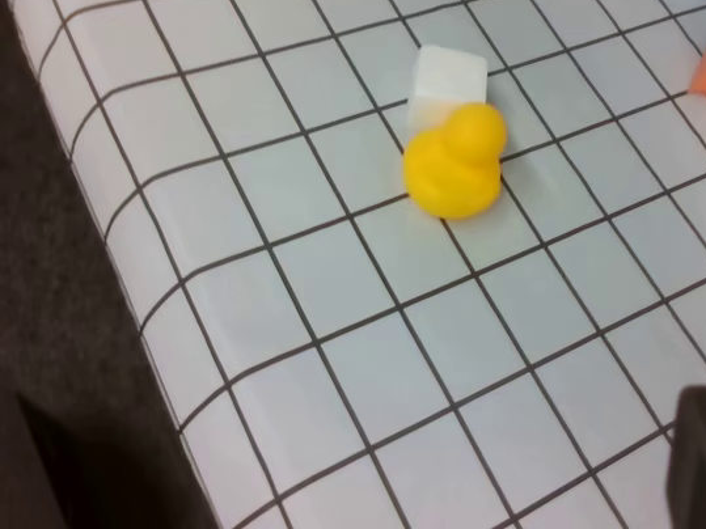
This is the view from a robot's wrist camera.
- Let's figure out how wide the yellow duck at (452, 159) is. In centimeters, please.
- The yellow duck at (452, 159): about 4.2 centimeters.
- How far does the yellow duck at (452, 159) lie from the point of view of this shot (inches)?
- About 13.6 inches from the camera.
